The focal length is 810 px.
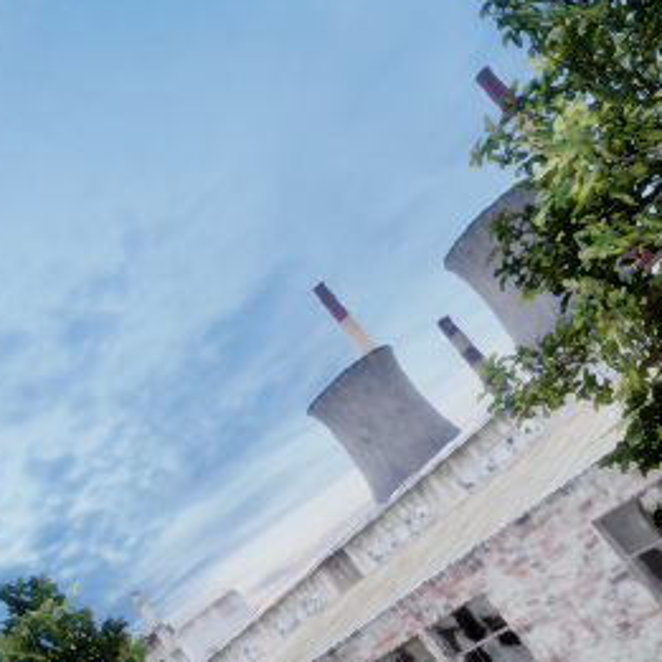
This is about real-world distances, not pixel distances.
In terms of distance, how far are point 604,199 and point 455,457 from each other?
115 ft

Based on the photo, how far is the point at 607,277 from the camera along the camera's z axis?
23.1ft

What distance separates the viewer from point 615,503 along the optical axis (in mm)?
12472

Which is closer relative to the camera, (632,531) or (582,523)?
(582,523)

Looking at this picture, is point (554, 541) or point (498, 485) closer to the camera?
point (554, 541)

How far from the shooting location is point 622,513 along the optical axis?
50.7 feet

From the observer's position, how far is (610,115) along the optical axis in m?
6.41

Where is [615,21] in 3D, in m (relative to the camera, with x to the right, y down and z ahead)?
(2.10, -2.18, 6.81)

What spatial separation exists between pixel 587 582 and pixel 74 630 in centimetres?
963

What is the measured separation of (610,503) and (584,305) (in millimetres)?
6883

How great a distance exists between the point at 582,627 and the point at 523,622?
105cm

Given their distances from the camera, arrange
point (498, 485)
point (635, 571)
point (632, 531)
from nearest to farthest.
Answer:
point (635, 571) < point (632, 531) < point (498, 485)

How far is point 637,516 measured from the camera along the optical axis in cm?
1566

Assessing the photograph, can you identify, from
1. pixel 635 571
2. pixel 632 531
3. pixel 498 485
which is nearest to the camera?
pixel 635 571

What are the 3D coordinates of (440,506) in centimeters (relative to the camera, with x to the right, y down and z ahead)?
(564, 944, 4154)

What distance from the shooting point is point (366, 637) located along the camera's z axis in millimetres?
16086

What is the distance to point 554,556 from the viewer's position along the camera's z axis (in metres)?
13.2

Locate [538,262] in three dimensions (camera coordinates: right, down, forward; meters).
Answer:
(1.76, -0.48, 7.31)

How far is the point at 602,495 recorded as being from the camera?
1256 cm

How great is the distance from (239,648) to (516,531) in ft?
150

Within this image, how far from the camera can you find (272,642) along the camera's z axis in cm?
5167

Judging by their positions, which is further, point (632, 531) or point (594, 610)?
point (632, 531)

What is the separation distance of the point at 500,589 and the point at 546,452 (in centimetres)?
394
